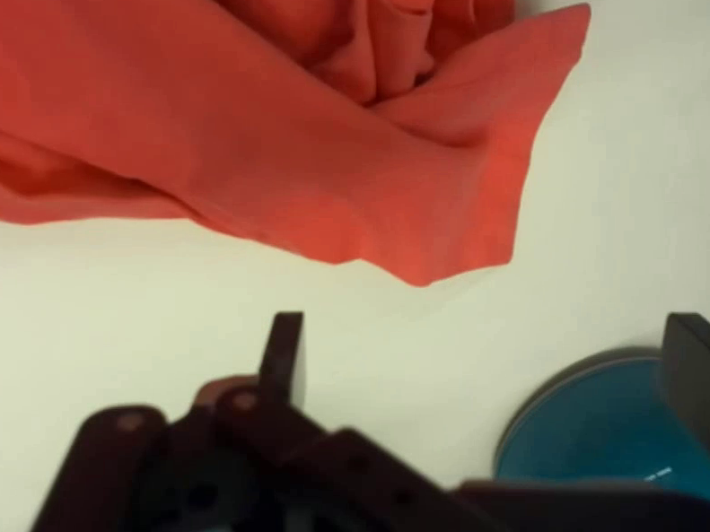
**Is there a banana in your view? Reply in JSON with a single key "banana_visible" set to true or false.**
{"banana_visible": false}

**The towel seen at (178, 108) is how far from the camera, in mm? Roughly is fine.**
189

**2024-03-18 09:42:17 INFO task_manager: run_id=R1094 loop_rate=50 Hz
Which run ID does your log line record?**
The run ID is R1094.

**I want to know how far the point seen at (608, 431) is from the camera. I need it in mm. Roughly is fine.**
301

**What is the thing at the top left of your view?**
It is a crumpled piece of red fabric.

**Need depth of the point at (651, 35) from the camera. I need it in mm. Roughly is fine.**
242

**Compare the depth of the point at (347, 396) and the point at (150, 228); which is closer to the camera?**
point at (150, 228)

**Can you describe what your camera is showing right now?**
A crumpled red cloth and a round blue-teal object lie on a pale surface, with dark gripper parts visible along the lower edge.

